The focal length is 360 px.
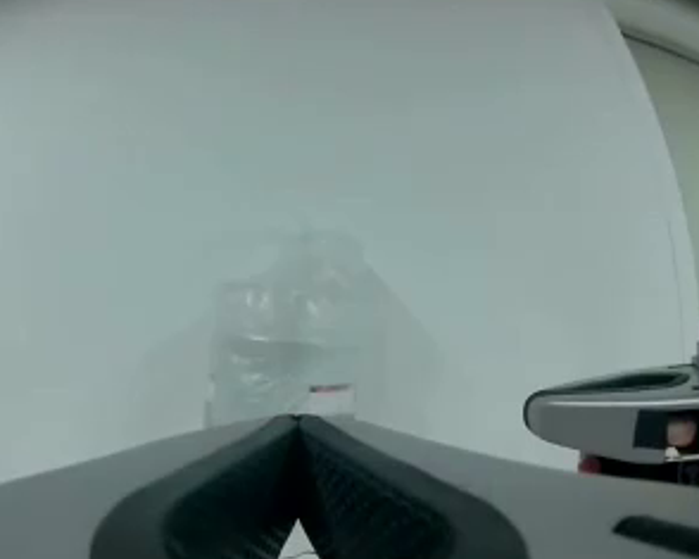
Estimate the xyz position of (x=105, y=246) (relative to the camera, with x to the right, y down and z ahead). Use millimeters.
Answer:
(-596, -74, 759)

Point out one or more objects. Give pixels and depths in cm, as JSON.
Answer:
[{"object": "bottle", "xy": [286, 343], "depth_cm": 49.5}]

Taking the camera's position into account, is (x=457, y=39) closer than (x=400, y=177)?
No

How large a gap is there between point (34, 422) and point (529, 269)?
125.6 cm

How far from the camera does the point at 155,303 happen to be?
74.4 centimetres

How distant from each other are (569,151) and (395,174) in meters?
0.512

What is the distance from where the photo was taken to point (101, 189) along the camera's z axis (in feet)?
2.563

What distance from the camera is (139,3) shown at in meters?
0.907

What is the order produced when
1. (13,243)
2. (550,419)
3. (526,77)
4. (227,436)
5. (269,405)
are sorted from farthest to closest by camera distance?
(526,77), (13,243), (269,405), (550,419), (227,436)

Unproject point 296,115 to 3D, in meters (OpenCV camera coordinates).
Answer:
(-0.130, -0.421, 0.853)

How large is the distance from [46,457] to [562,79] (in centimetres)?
176.3

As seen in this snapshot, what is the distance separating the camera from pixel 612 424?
0.521ft

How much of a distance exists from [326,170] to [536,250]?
53.9 cm

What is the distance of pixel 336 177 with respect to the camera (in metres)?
0.828

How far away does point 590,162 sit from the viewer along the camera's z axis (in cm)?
89.6

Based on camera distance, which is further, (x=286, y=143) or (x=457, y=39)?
(x=457, y=39)

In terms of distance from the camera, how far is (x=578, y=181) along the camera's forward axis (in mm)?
880

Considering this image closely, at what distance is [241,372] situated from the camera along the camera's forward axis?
483 millimetres
